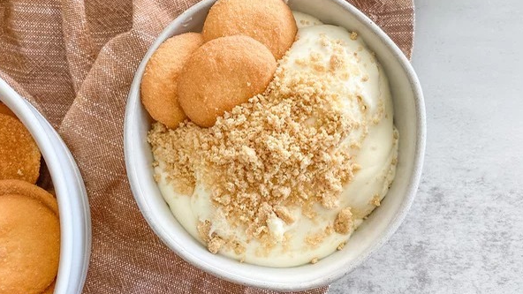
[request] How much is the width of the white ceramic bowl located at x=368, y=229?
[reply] Around 4.7 in, I'd say.
